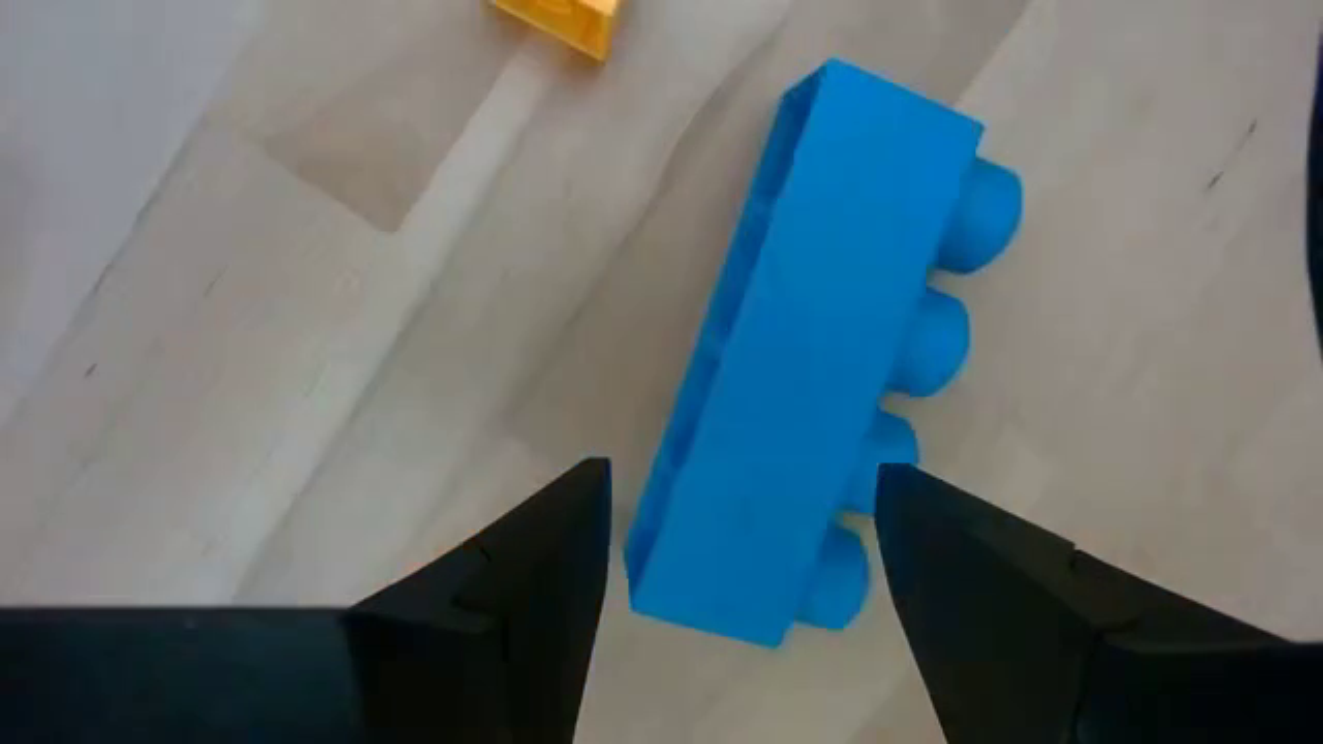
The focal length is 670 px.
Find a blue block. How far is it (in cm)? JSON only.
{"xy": [879, 203], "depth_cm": 14.4}
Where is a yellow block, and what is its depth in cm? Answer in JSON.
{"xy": [581, 32], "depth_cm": 14.7}
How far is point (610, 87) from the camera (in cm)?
16.3
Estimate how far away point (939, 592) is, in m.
0.084
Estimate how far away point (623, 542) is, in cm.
18.4
